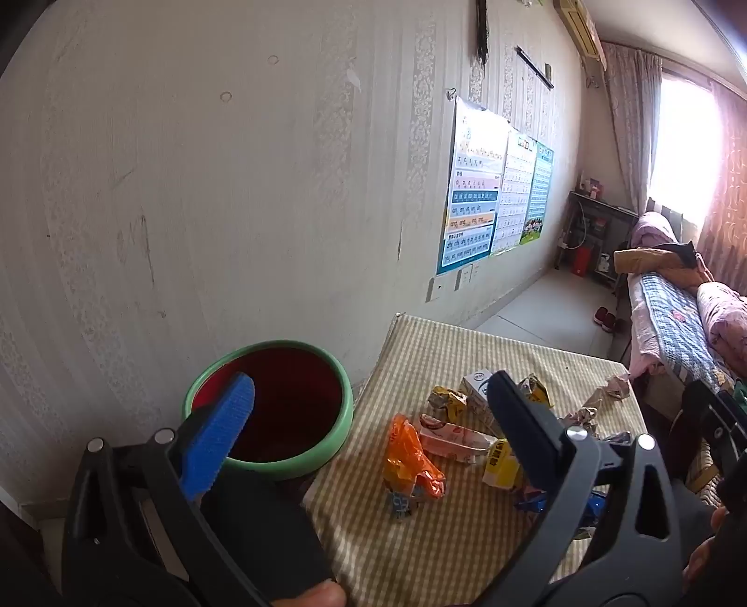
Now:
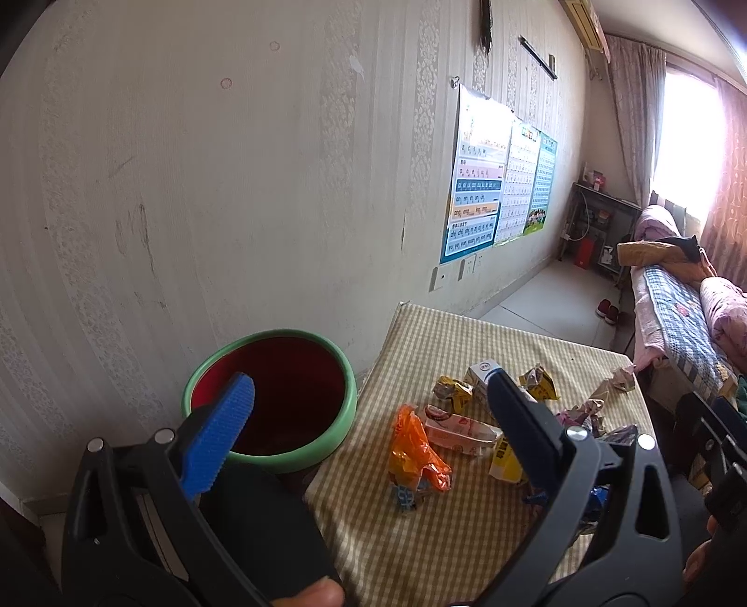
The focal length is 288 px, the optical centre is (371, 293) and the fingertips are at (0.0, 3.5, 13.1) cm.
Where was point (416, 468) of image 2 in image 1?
[410, 475]
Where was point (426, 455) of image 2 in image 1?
[420, 463]
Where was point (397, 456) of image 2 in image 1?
[391, 464]
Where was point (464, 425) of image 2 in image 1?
[458, 434]
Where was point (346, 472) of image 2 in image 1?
[343, 479]
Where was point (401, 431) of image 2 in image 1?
[396, 439]
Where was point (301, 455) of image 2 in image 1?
[298, 462]
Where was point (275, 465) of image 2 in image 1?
[273, 472]
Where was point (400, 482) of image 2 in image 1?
[395, 488]
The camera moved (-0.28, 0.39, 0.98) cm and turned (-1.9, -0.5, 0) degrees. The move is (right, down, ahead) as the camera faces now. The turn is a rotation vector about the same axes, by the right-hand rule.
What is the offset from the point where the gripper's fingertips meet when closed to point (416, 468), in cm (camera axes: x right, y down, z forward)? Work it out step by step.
Match in image 1: (410, 475)
Lens distortion: too large to triangulate
Depth by eye: about 24.7 cm
Right of the camera: about 4.5 cm
Down from the camera: about 17.5 cm
From the fingertips = (right, down, depth) - fingertips = (4.5, 17.5, 24.7) - (0.0, 3.5, 13.1) = (4.5, 14.0, 11.6) cm
Would the fingertips close on that exact spot? no
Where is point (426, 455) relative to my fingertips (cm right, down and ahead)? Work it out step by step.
Match in image 1: (420, 463)
Lens distortion: too large to triangulate
Depth by eye: about 25.3 cm
Right of the camera: about 5.5 cm
Down from the camera: about 16.4 cm
From the fingertips = (right, down, depth) - fingertips = (5.5, 16.4, 25.3) - (0.0, 3.5, 13.1) = (5.5, 12.9, 12.2) cm
Would the fingertips close on that exact spot? no
